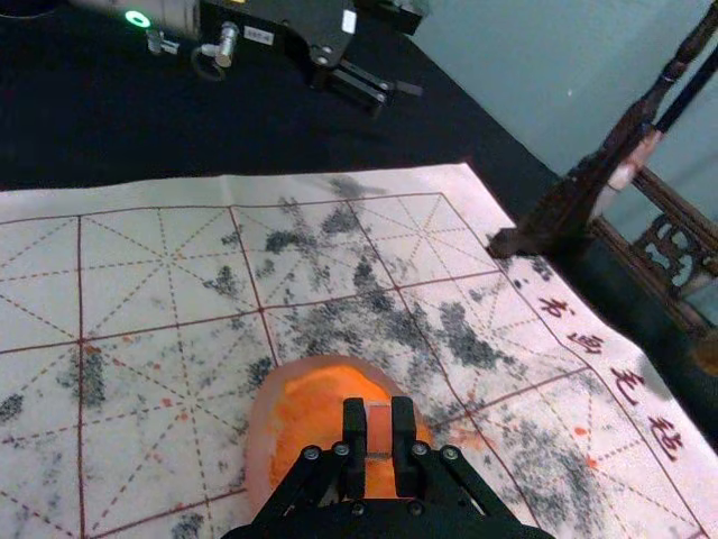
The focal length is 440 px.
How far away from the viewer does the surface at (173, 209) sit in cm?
31.8

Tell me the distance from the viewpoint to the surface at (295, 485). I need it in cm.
12.9

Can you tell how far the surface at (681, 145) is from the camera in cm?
37.5

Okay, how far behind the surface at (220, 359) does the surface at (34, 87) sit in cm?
13.0

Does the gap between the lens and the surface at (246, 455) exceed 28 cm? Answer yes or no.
No.

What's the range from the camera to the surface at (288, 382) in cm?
23.2

